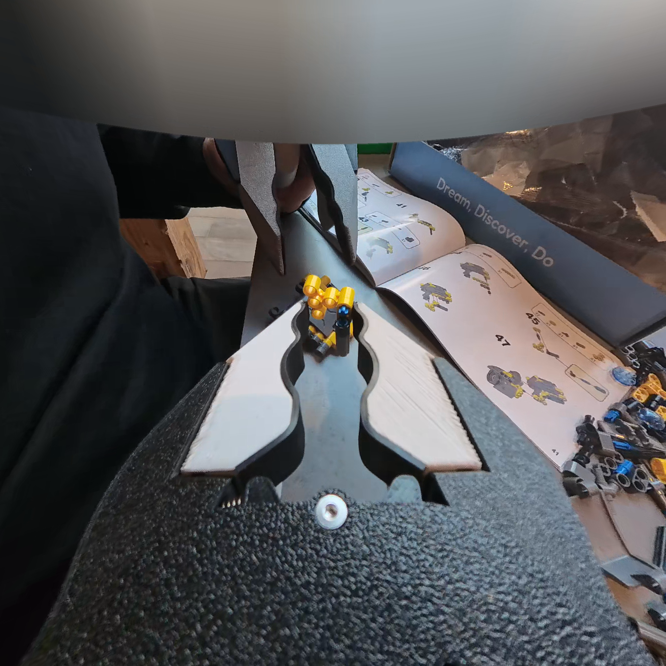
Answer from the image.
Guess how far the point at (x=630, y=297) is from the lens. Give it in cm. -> 21 centimetres
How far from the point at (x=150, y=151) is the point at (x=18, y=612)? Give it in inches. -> 13 inches
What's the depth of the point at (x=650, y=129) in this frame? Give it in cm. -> 26 centimetres
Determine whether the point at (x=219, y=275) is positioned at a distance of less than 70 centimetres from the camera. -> no
